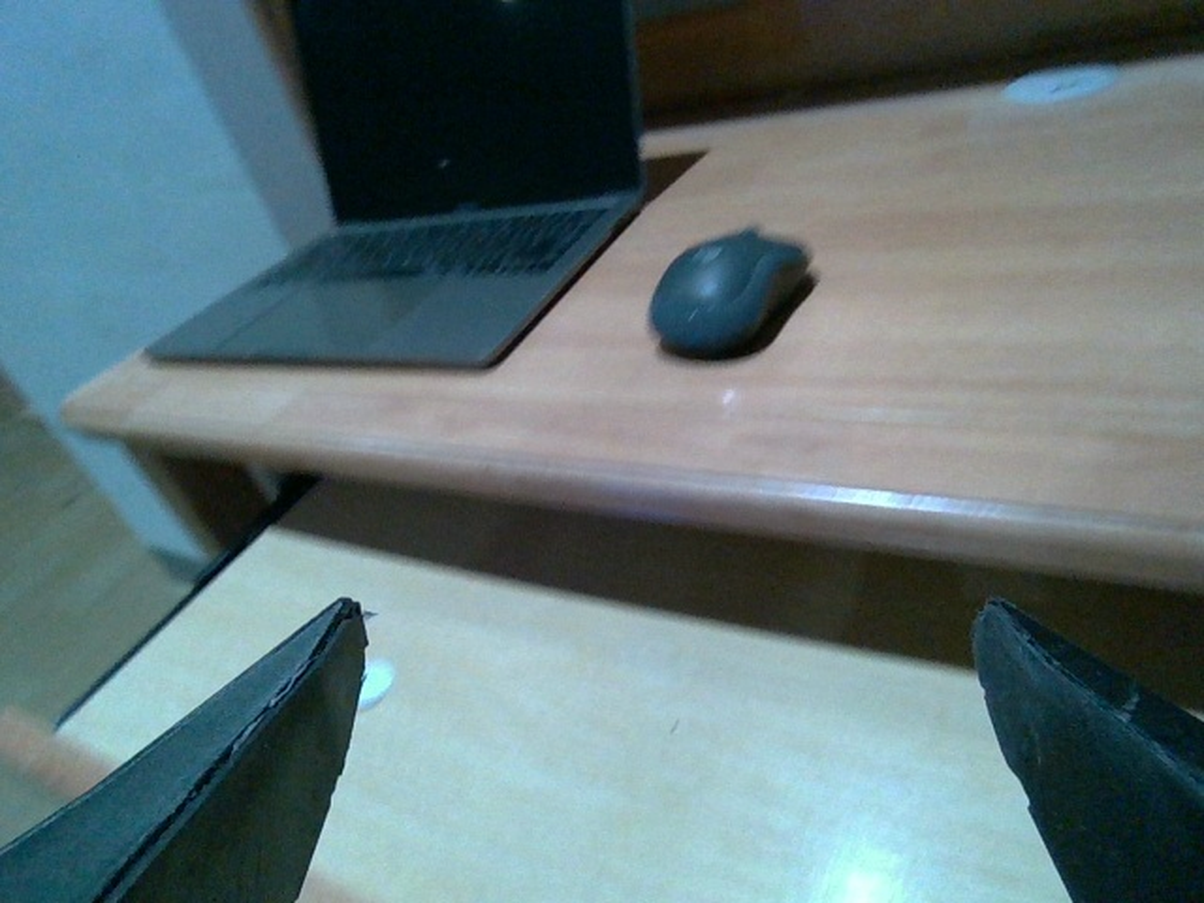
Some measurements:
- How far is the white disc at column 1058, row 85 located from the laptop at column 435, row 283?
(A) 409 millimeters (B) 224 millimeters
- A
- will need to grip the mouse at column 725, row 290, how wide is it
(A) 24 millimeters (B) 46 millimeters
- B
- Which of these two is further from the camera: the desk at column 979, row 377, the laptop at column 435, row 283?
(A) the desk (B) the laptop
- B
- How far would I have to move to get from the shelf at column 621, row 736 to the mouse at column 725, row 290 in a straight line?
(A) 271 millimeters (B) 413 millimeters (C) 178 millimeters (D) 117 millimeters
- C
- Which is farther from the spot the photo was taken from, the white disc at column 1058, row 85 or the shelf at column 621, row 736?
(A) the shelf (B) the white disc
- B
